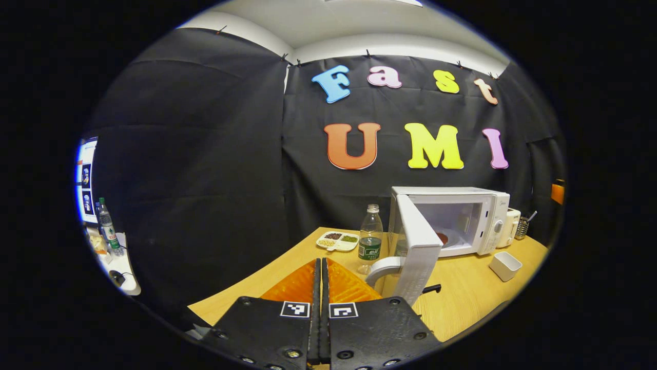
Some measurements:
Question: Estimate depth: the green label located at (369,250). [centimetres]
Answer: 37.1 centimetres

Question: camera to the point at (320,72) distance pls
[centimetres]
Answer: 84.6 centimetres

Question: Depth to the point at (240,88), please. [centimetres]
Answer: 59.3 centimetres

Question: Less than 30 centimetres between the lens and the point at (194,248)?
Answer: no

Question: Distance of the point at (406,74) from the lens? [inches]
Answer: 28.4 inches

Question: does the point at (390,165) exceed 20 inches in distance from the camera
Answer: yes

